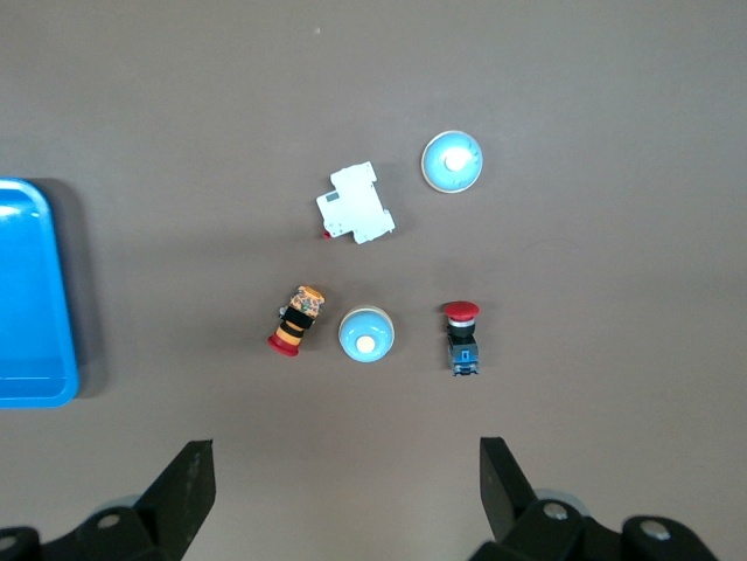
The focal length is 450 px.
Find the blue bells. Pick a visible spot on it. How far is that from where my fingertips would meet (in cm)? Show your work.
Where the fingertips would meet: pixel (346, 447), depth ~ 16.4 cm
Blue bells: pixel (368, 334), depth ~ 49.5 cm
Ahead = object depth - fingertip depth = 49.5 - 16.4 = 33.1 cm
Right of the fingertips ~ 0.2 cm
Down from the fingertips ~ -0.2 cm
Distance = sqrt(ahead**2 + right**2 + down**2) = sqrt(33.1**2 + 0.2**2 + (-0.2)**2) = 33.1 cm
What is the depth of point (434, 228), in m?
0.506
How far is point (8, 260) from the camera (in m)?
0.516
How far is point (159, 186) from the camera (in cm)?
49.9
